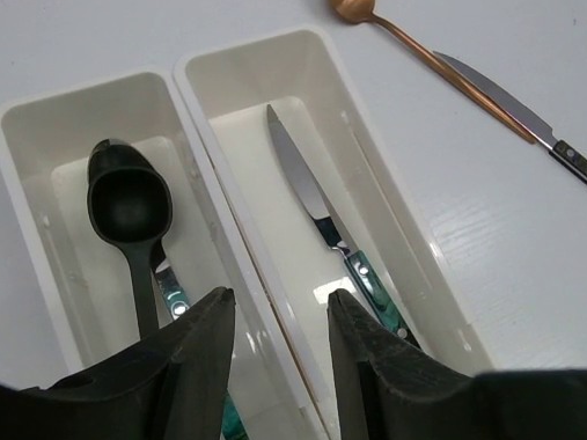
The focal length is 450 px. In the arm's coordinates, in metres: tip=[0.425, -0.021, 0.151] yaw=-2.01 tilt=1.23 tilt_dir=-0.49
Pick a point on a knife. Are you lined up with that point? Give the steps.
Knife: at (564, 153)
Spot straight below the gripper: (267, 330)
Gap right in the picture ~ 0.229 m
Gap up in the picture ~ 0.144 m
Picture right, in the arm's axes = (cos(yaw), sin(yaw)) = (cos(-2.01), sin(-2.01)) = (-0.425, -0.905)
Picture up, in the arm's axes = (-sin(yaw), cos(yaw)) = (0.905, -0.425)
Move = gap right * picture right + gap up * picture up = 0.229 * (-0.425, -0.905) + 0.144 * (0.905, -0.425) = (0.033, -0.268) m
New position = tip + move = (0.425, -0.021) + (0.033, -0.268) = (0.458, -0.289) m
Distance to move = sqrt(0.033**2 + (-0.268)**2) = 0.270 m
Lined up (within 0.02 m)? 0.270 >= 0.02, so no
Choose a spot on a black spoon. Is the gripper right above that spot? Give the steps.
Black spoon: at (129, 198)
Spot straight below the gripper: (267, 330)
Gap right in the picture ~ -0.079 m
Gap up in the picture ~ 0.078 m
Picture right, in the arm's axes = (cos(yaw), sin(yaw)) = (cos(-2.01), sin(-2.01)) = (-0.425, -0.905)
Picture up, in the arm's axes = (-sin(yaw), cos(yaw)) = (0.905, -0.425)
Move = gap right * picture right + gap up * picture up = -0.079 * (-0.425, -0.905) + 0.078 * (0.905, -0.425) = (0.104, 0.038) m
New position = tip + move = (0.425, -0.021) + (0.104, 0.038) = (0.529, 0.017) m
Distance to move = sqrt(0.104**2 + 0.038**2) = 0.111 m
Lined up (within 0.02 m)? 0.111 >= 0.02, so no
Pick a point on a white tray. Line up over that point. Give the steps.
White tray: at (44, 136)
Spot straight below the gripper: (267, 330)
Gap right in the picture ~ -0.127 m
Gap up in the picture ~ 0.110 m
Picture right, in the arm's axes = (cos(yaw), sin(yaw)) = (cos(-2.01), sin(-2.01)) = (-0.425, -0.905)
Picture up, in the arm's axes = (-sin(yaw), cos(yaw)) = (0.905, -0.425)
Move = gap right * picture right + gap up * picture up = -0.127 * (-0.425, -0.905) + 0.110 * (0.905, -0.425) = (0.154, 0.068) m
New position = tip + move = (0.425, -0.021) + (0.154, 0.068) = (0.579, 0.047) m
Distance to move = sqrt(0.154**2 + 0.068**2) = 0.168 m
Lined up already (within 0.02 m)? 0.168 >= 0.02, so no
